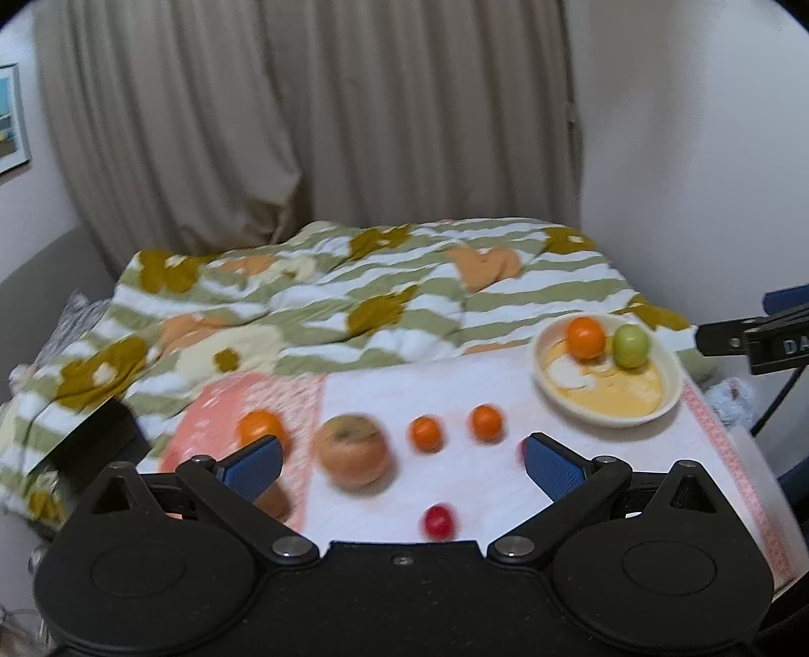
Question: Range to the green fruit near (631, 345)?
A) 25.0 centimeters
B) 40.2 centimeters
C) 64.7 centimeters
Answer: B

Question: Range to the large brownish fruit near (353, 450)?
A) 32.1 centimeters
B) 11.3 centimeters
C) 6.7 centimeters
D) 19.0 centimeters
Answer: A

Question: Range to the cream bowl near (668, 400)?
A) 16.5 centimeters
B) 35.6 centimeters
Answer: B

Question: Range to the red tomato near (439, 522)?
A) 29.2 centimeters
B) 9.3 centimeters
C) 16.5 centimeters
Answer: A

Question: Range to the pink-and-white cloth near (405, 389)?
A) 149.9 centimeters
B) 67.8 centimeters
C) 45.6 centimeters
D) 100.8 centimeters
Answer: C

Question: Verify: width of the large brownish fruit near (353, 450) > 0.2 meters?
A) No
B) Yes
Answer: A

